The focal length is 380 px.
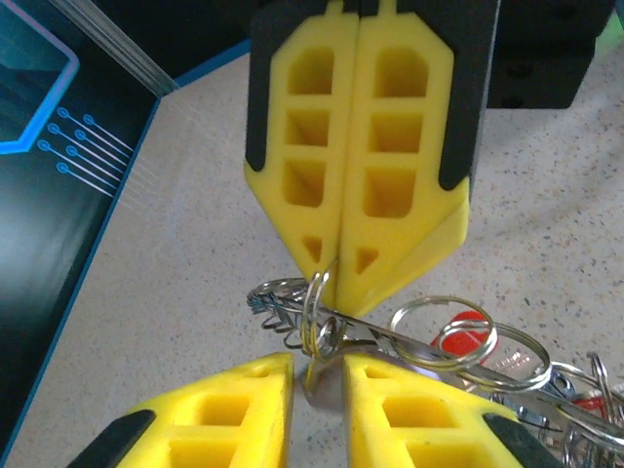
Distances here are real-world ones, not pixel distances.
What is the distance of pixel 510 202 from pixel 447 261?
0.215ft

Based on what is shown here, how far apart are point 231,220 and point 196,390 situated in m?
0.401

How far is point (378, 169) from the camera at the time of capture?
3.07 inches

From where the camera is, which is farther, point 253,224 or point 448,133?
point 253,224

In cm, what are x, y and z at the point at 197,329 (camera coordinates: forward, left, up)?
(40.4, 12.2, -10.2)

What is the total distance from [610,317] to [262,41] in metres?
0.250

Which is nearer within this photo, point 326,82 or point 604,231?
point 326,82

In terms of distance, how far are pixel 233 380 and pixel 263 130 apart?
5.5cm

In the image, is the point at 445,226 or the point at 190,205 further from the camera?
the point at 190,205

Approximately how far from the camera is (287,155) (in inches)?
3.37

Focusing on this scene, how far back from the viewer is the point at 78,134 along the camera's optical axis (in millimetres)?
667

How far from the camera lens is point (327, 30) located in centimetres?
8.0

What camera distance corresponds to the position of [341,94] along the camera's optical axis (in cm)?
7.9

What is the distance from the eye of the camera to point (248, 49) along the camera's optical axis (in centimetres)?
68.2

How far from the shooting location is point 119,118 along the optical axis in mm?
739

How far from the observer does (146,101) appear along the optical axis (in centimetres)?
79.8

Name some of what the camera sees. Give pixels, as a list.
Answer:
- thin ring [315, 311]

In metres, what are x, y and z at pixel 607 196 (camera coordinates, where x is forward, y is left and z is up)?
(0.253, -0.200, 0.025)
